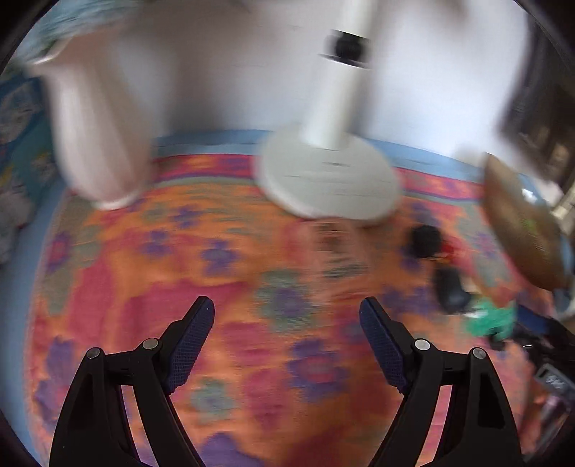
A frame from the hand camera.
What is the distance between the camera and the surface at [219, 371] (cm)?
10.8 cm
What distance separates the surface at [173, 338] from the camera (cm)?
7.2 cm
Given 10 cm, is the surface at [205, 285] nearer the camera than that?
no
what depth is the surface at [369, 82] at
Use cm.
23.3 cm
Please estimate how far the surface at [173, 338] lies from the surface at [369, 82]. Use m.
0.344 m
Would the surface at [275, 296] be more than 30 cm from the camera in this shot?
no
